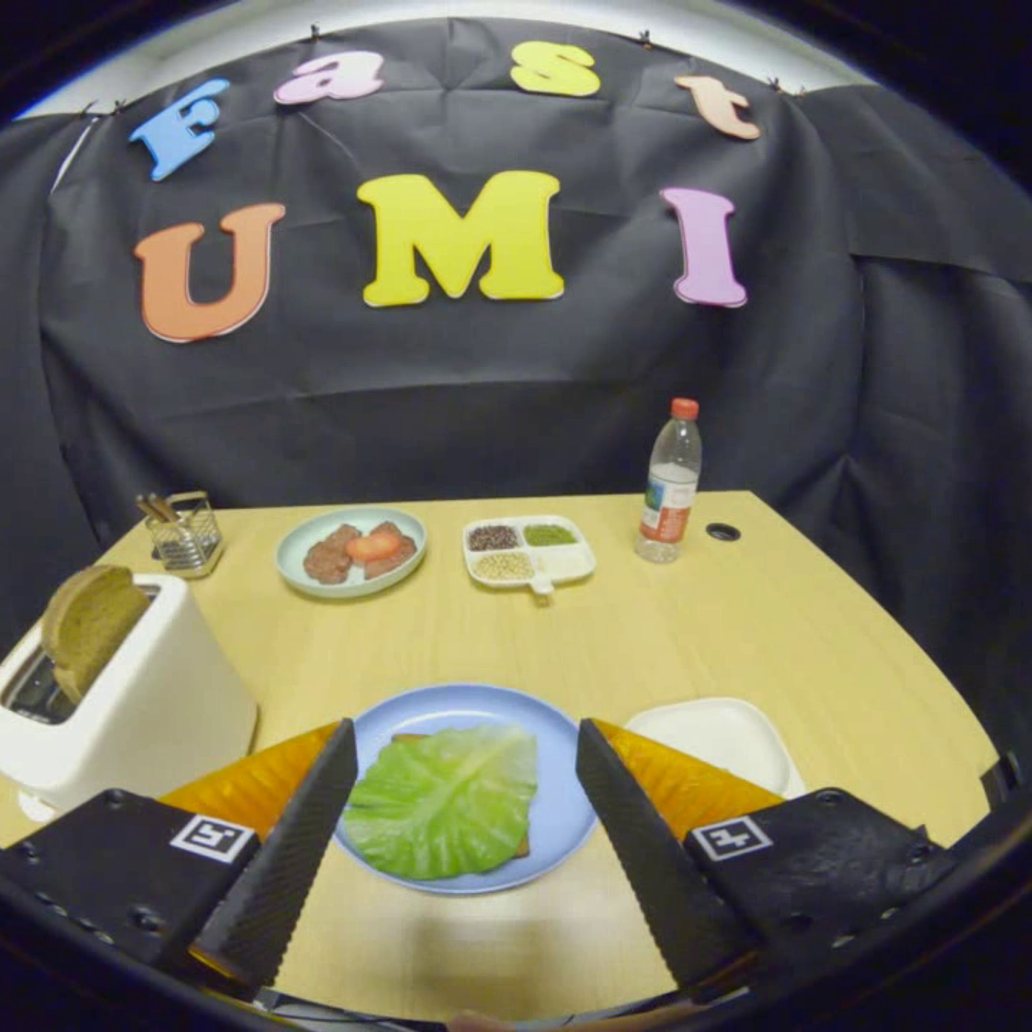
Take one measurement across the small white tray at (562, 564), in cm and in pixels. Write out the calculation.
Real size ≈ 16.4 cm
Edges: (464, 560), (590, 551)
Size in the image = √((590 - 464)² + (560 - 551)²) = 126 px
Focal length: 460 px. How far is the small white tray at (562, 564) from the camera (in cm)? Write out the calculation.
Distance = focal length · real size / size in the image = 460 · 16.4 / 126 = 59.9 cm
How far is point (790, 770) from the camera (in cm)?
25.0
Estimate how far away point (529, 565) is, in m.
0.56
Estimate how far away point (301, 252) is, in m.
0.63
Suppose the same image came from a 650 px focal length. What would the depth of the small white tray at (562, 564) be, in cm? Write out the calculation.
Distance = focal length · real size / size in the image = 650 · 16.4 / 126 = 84.6 cm
